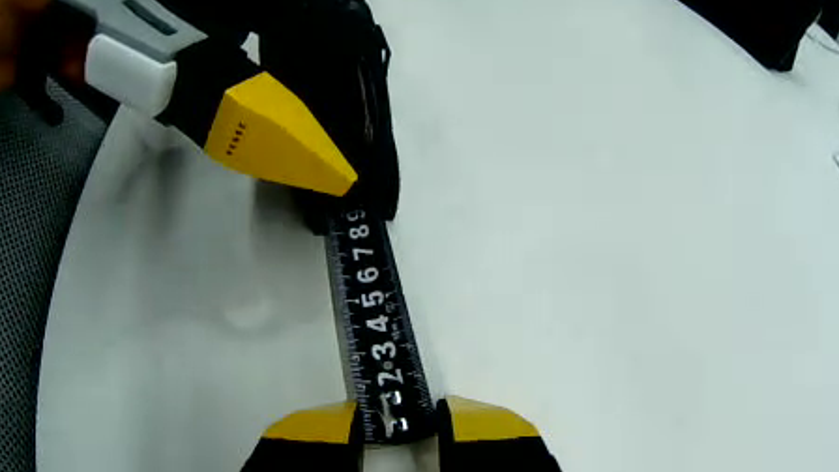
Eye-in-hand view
Input: Before the grasp: does the black tape measure fit within a 0.01 m grip aperture? (yes/no)
Output: No.
